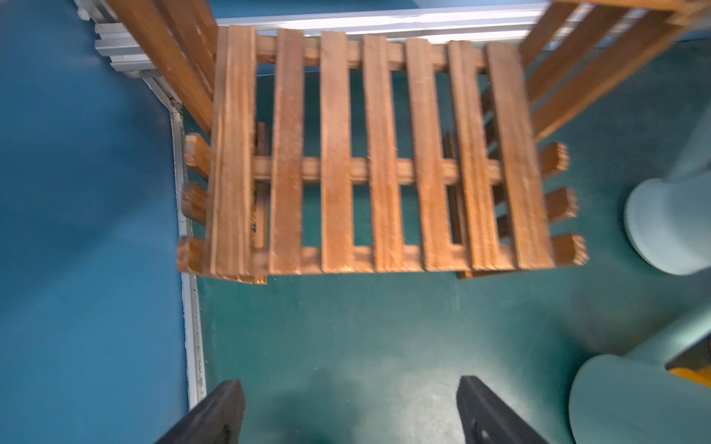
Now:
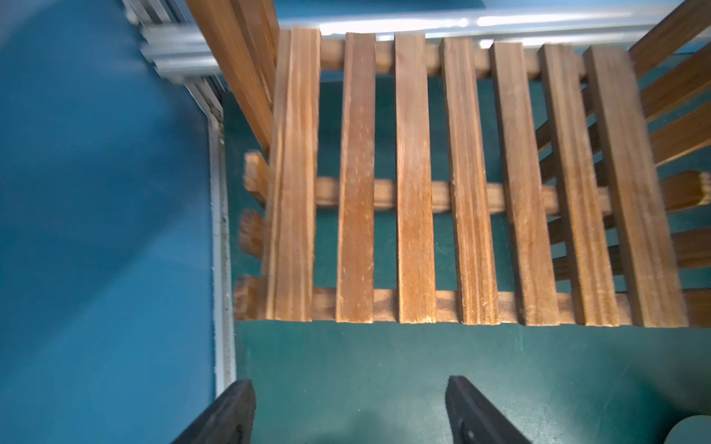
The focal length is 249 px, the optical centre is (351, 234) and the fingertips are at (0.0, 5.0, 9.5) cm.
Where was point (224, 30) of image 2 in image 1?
[150, 29]
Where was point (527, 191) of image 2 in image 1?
[429, 162]
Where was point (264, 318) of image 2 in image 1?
[209, 272]
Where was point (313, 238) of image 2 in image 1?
[250, 206]
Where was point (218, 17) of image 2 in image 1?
[141, 17]
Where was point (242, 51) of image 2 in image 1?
[172, 47]
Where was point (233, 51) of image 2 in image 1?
[161, 48]
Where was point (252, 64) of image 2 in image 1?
[185, 58]
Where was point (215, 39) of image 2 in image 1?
[142, 37]
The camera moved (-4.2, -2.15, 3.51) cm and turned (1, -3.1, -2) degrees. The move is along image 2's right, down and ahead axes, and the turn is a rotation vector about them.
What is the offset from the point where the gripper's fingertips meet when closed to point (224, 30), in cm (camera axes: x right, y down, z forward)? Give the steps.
Same point in image 1: (150, 29)
Lens distortion: small
Without the rotation = (150, 29) rotated by (-1, 3.1, 2) degrees = (181, 38)
Disparity in x = 181 - 224 = -43 px
Pixels from centre = 181 - 351 = -170 px
Depth = (focal length * move right - pixels from centre * move ahead) / disparity = (249 * (-4.2) - (-170) * 3.51) / (-43) = (-1045.8 - (-596.7)) / (-43) = -449.1 / (-43) = 10.4 cm
Right of the camera: about -5.3 cm
Down from the camera: about -8.0 cm
Offset = (right, down, depth) - fingertips = (-5.3, -8.0, 10.4) - (0.0, 5.0, 9.5) = (-5.3, -13.0, 0.9) cm
Is that point where the fingertips would close? no
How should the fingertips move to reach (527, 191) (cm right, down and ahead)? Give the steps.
Same point in image 1: (429, 162)
Lens distortion: small
Without the rotation = (429, 162) rotated by (-1, 3.1, 2) degrees = (446, 168)
Disparity in x = 446 - 527 = -81 px
Pixels from centre = 446 - 351 = 95 px
Depth = (focal length * move right - pixels from centre * move ahead) / disparity = (249 * (-4.2) - 95 * 3.51) / (-81) = (-1045.8 - 333.45) / (-81) = -1379.25 / (-81) = 17.0 cm
Right of the camera = (x - centre x) * depth / focal length = (527 - 351) * 17.0 / 249 = 12.0 cm
Down from the camera = (y - centre y) * depth / focal length = (191 - 234) * 17.0 / 249 = -2.9 cm
Offset = (right, down, depth) - fingertips = (12.0, -2.9, 17.0) - (0.0, 5.0, 9.5) = (12.0, -7.9, 7.5) cm
Is that point where the fingertips would close? no
